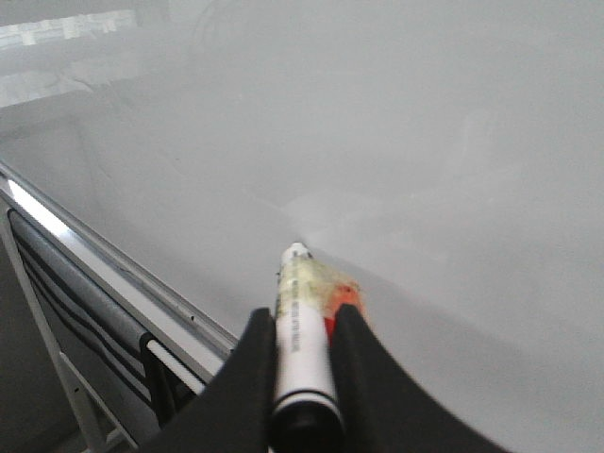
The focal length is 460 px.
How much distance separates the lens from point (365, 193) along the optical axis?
0.604 feet

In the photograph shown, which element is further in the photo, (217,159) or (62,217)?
(62,217)

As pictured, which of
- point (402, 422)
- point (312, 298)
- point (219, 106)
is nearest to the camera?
point (402, 422)

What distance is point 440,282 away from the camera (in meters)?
0.175

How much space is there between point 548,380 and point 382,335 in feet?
0.226

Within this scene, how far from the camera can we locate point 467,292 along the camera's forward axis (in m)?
0.169

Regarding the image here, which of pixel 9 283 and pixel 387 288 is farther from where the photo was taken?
pixel 9 283

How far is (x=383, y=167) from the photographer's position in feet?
0.567

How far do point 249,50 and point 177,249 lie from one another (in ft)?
0.568

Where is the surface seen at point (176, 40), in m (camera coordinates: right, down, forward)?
(-0.065, -0.089, 0.233)

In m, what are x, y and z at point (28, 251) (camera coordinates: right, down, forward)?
(-0.416, 0.052, 0.700)

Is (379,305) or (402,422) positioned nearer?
(402,422)

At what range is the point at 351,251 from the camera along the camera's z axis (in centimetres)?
20.3

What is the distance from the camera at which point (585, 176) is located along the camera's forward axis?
13.3 centimetres

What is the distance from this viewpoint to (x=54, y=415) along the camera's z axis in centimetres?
110.3

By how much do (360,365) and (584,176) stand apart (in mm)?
93

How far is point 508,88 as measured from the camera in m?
0.136

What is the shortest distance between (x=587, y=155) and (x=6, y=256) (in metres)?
0.966

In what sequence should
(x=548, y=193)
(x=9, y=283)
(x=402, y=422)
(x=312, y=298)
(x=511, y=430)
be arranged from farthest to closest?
(x=9, y=283)
(x=511, y=430)
(x=548, y=193)
(x=312, y=298)
(x=402, y=422)

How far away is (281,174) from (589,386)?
14.4cm

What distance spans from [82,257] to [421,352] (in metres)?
0.424

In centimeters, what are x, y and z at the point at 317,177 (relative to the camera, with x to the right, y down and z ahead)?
(0.5, -1.7, 20.0)

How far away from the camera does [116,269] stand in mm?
473
